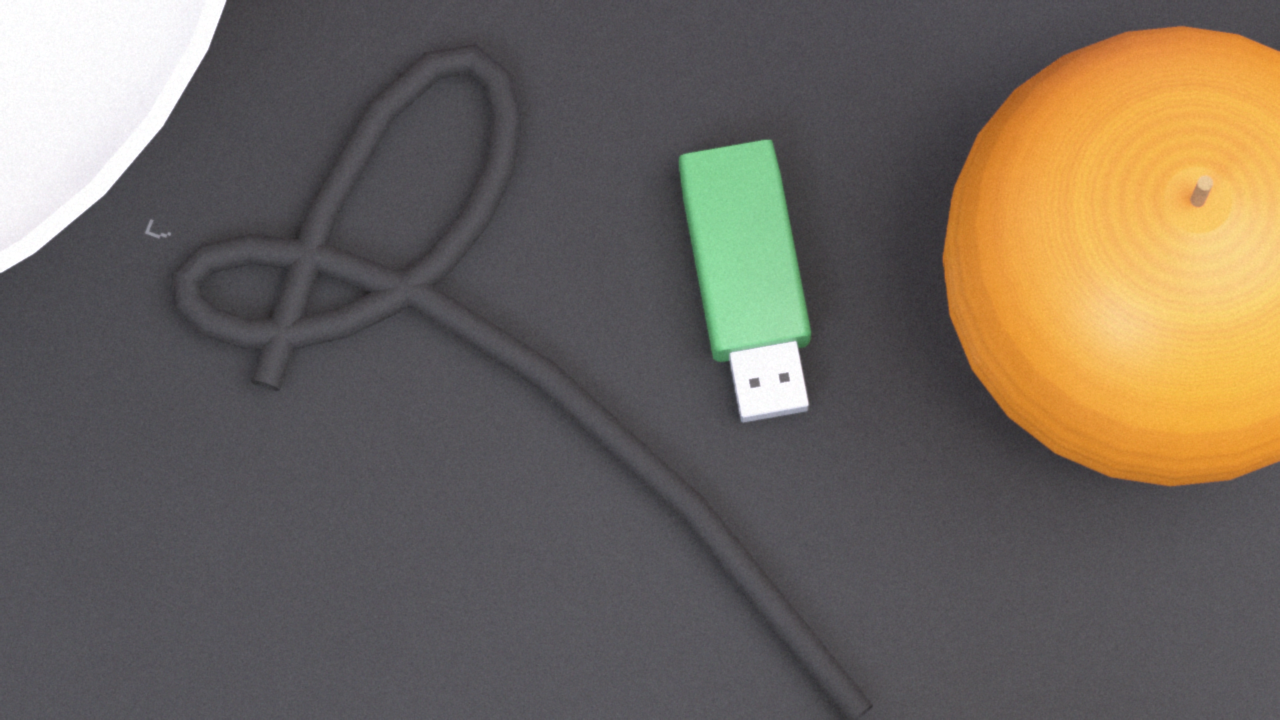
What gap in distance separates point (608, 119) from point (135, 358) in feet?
0.311

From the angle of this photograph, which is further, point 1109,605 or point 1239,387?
point 1109,605

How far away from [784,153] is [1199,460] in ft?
0.342

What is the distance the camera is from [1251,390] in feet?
2.297

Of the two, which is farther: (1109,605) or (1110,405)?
(1109,605)

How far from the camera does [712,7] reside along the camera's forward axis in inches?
30.65

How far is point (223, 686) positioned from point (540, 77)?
0.405 ft

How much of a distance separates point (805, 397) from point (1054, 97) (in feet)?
0.251

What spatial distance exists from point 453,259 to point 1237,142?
0.479ft

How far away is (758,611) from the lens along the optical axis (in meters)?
0.749

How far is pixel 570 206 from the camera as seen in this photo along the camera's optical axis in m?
0.770

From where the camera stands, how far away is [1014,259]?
705 millimetres

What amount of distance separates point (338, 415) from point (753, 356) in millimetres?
74

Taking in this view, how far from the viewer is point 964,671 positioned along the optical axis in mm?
750

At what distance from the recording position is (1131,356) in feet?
2.289

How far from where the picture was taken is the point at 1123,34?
0.724 metres

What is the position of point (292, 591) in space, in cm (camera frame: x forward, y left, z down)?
(75.4, 6.1, 4.1)

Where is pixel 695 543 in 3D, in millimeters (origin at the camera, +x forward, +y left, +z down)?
(756, -10, 32)

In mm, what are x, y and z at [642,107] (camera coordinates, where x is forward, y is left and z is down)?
(774, 0, -45)

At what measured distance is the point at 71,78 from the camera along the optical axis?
76.3cm
